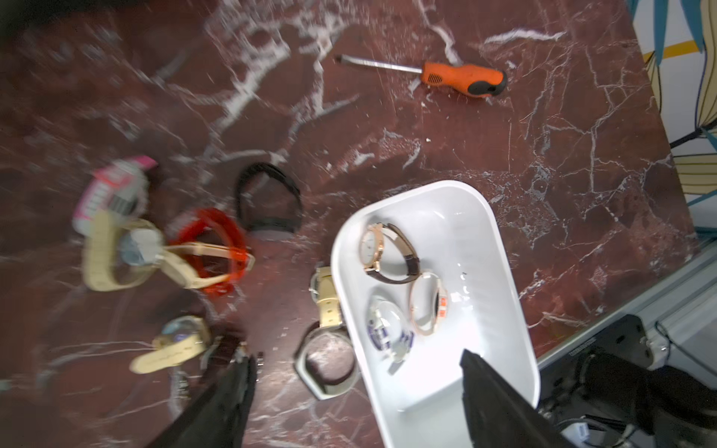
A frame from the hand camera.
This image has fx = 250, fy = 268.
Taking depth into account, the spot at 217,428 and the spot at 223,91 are 28 centimeters apart.
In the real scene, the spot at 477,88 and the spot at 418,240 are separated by 18 centimeters, point to point.
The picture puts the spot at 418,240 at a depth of 29 centimeters.
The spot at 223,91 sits 26 centimeters from the camera.
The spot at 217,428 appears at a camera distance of 7 centimeters.
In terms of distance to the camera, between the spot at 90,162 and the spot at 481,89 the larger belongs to the spot at 481,89.
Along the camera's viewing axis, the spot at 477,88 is 29 centimeters out.
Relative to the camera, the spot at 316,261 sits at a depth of 27 centimeters.
